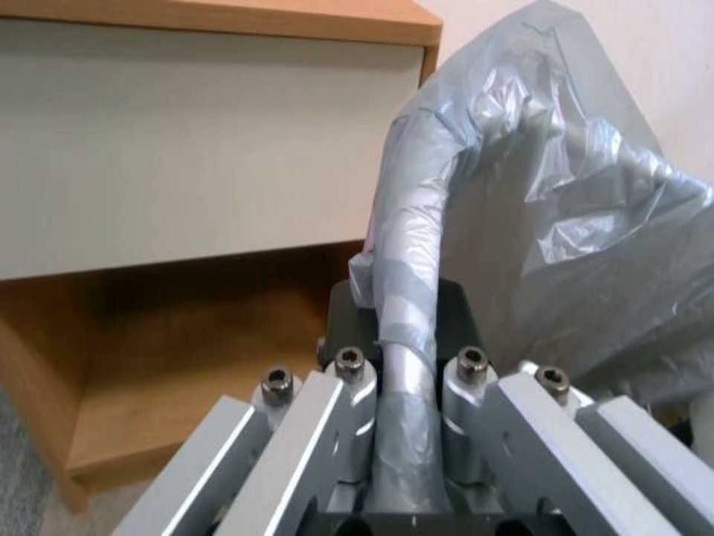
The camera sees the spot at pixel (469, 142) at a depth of 10.5 centimetres.
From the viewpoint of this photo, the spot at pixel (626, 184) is 12.3 centimetres away.
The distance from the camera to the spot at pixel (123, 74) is 24.6 centimetres.
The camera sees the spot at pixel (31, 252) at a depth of 28.4 centimetres.
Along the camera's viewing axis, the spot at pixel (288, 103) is 28.9 centimetres out.
